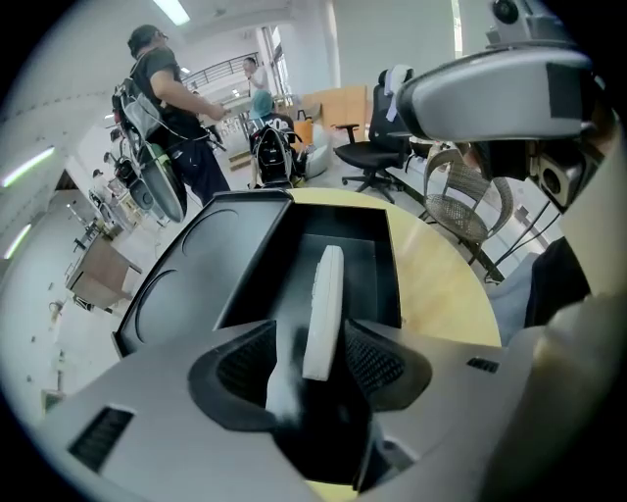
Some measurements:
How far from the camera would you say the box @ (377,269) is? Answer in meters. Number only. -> 0.169
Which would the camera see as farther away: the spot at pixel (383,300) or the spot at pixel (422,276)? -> spot at pixel (422,276)
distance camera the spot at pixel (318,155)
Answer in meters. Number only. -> 1.632
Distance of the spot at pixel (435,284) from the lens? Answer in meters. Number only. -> 0.156
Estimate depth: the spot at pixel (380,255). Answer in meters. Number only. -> 0.163
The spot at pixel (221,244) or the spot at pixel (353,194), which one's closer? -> spot at pixel (221,244)
